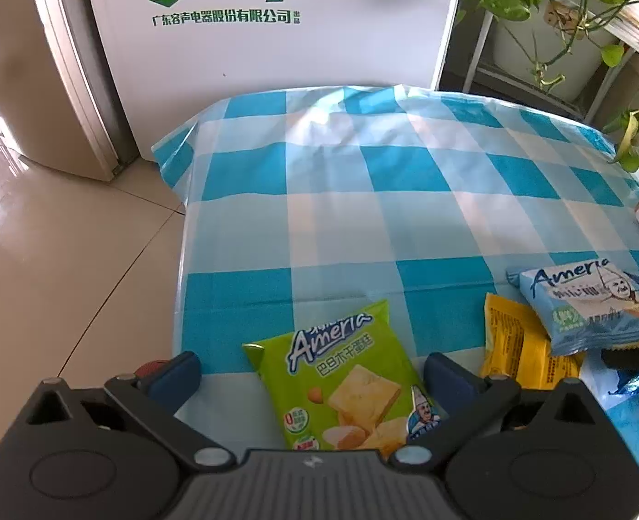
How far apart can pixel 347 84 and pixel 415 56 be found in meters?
0.086

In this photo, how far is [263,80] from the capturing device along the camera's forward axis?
0.385 meters

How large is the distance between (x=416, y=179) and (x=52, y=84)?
61.6cm

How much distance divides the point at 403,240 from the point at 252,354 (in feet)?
0.343

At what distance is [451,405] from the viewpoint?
109 millimetres

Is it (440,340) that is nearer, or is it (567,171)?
(440,340)

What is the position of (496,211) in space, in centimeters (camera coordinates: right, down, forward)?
(12.2, -3.4, 21.2)

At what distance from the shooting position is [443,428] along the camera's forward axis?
67 mm

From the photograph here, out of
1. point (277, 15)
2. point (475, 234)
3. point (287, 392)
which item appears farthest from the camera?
point (277, 15)

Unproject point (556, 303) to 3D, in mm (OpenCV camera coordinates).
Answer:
(117, 20, 138)

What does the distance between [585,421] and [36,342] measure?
666 mm

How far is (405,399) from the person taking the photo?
0.127 metres

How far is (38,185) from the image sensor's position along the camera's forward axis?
62.2 cm

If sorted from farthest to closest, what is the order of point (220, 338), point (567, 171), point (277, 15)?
point (277, 15) → point (567, 171) → point (220, 338)

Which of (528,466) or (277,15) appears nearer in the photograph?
(528,466)

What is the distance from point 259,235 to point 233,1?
12.29 inches

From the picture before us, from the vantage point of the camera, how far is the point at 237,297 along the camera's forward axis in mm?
166

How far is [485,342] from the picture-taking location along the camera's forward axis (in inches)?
6.02

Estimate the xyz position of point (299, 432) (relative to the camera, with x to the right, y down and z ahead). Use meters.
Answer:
(-0.008, 0.068, 0.123)

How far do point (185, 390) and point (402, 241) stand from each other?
13.6 centimetres

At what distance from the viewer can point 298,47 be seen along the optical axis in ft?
1.089

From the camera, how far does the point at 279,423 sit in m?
0.127

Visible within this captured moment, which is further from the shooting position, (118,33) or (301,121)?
(118,33)
